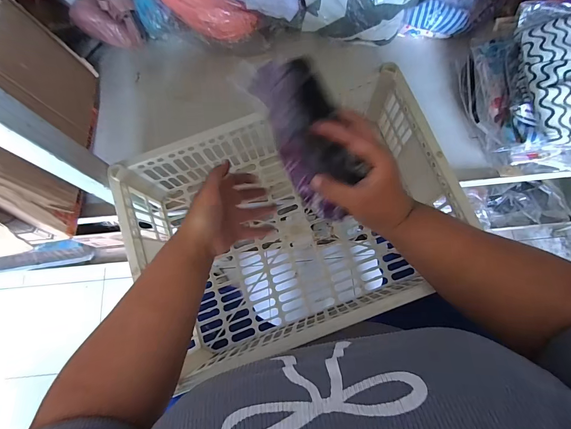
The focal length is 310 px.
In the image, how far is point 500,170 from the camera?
0.526 metres

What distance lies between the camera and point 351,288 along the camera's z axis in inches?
19.16

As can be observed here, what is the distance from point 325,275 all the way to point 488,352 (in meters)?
0.289

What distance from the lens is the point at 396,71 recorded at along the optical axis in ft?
1.397

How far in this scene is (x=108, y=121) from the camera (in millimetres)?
664

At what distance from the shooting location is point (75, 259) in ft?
3.438

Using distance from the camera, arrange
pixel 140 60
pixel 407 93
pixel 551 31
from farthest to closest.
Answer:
1. pixel 140 60
2. pixel 551 31
3. pixel 407 93

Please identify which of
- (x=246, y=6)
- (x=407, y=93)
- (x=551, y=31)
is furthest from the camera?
(x=246, y=6)

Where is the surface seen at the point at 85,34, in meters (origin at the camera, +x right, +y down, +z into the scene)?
(-0.417, -0.374, 0.649)

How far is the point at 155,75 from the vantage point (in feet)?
2.247

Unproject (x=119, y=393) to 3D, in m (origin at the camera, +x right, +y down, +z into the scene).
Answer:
(-0.160, 0.173, 0.301)

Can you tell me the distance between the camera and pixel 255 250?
52.4 cm

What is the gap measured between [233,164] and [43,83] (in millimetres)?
301

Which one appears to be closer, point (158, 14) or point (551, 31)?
point (551, 31)

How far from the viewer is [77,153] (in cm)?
38.4

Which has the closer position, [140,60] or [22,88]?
[22,88]

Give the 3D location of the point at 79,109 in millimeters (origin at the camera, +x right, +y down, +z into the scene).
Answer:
(-355, -180, 537)

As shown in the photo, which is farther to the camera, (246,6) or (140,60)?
(140,60)

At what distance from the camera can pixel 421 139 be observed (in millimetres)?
414

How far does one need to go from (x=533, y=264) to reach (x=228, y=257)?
410 mm

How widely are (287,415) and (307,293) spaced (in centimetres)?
30.6

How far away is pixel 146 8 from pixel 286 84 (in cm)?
54.0

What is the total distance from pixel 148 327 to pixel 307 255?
10.37 inches
